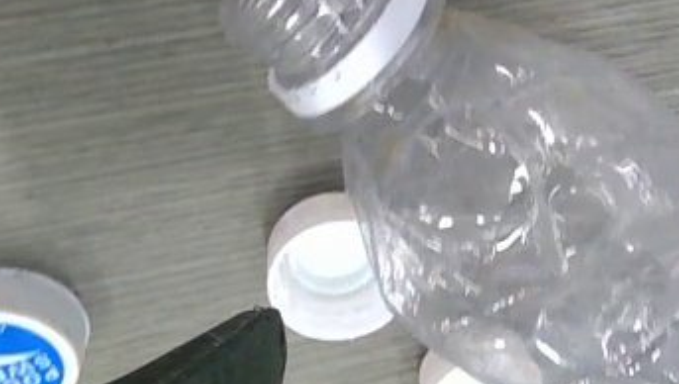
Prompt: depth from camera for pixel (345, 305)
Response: 7.5 in

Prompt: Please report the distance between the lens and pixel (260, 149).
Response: 7.4 in

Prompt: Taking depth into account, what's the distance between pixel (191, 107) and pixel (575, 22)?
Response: 3.2 in

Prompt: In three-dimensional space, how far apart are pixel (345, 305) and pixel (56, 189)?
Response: 2.4 in

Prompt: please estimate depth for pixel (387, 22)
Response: 5.1 in

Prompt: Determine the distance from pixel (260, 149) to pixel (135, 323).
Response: 2.0 in

